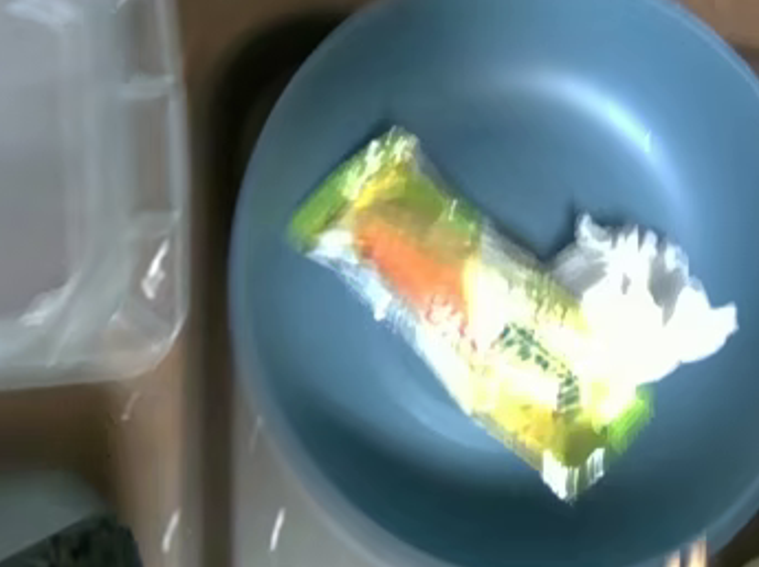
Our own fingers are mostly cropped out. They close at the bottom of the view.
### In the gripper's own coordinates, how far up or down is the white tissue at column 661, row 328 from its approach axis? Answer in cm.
4.3 down

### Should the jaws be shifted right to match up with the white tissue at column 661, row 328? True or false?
true

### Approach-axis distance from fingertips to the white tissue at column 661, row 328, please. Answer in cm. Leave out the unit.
14.7

